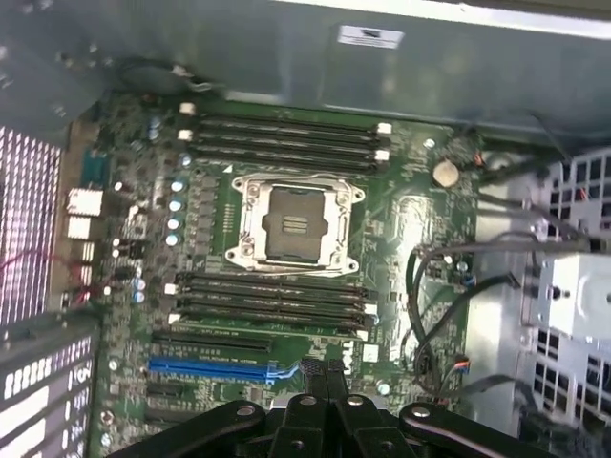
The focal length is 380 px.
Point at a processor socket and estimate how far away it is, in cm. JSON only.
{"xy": [296, 217], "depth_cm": 29.4}
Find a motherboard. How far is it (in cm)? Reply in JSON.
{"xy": [251, 234], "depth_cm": 28.9}
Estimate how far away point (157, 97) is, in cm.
29.6
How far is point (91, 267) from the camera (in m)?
0.278
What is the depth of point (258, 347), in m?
0.289
